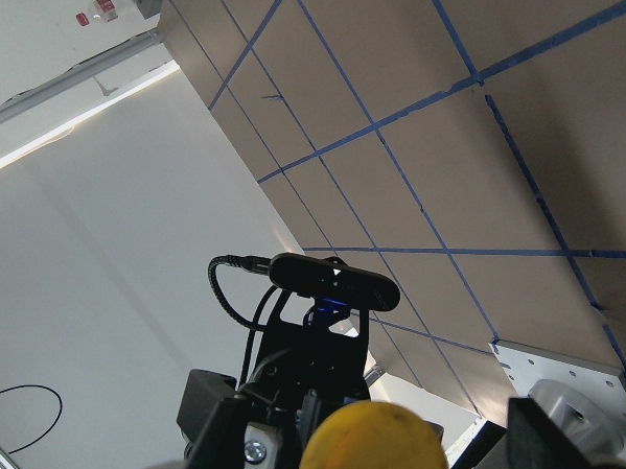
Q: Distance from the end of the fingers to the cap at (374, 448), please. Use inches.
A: 1.4
